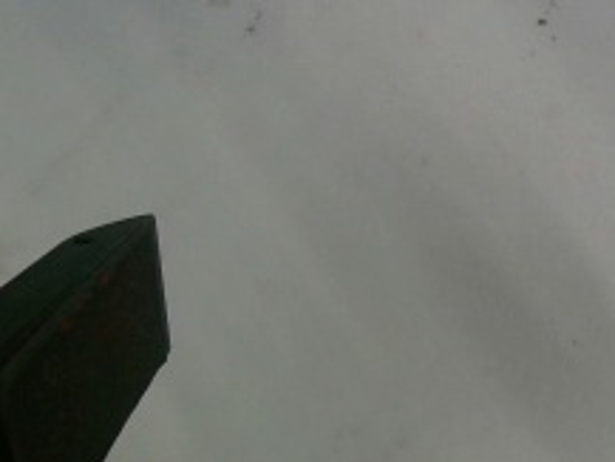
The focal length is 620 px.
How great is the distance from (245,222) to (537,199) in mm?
85

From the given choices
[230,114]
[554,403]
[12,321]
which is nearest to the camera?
[12,321]

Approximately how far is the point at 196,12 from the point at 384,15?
5.7 cm

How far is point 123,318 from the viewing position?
87mm

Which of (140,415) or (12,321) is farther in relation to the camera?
(140,415)

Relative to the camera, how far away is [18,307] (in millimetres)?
74

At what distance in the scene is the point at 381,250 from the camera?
17.6 cm

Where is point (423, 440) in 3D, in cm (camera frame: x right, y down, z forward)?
(3.4, 6.0, 17.6)

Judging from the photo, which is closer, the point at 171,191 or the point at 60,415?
the point at 60,415

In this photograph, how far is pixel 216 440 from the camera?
0.638 feet

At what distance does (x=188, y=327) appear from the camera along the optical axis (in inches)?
7.66

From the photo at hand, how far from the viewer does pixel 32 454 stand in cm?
6.7

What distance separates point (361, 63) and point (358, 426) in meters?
0.10

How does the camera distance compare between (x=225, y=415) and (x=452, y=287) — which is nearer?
(x=452, y=287)

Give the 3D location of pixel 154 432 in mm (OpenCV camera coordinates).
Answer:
(-46, 62, 200)

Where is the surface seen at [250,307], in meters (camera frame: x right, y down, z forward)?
(-0.016, 0.023, 0.188)

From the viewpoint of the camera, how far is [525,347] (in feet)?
0.55

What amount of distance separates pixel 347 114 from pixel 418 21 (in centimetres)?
3.3

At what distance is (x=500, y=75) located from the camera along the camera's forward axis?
16.3 centimetres

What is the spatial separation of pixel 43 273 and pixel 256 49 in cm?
11.8

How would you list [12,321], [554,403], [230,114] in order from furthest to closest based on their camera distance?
[230,114] → [554,403] → [12,321]

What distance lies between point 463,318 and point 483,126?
5.4cm

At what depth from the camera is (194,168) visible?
19.0 cm
